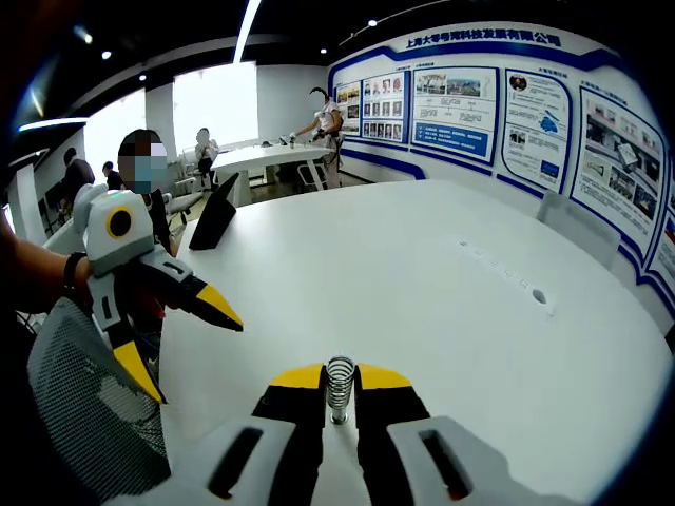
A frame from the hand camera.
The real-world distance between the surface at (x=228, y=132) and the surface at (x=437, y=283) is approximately 4.36 m.
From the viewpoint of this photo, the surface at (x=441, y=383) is 0.20 m away.
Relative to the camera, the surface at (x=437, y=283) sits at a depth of 0.34 m.
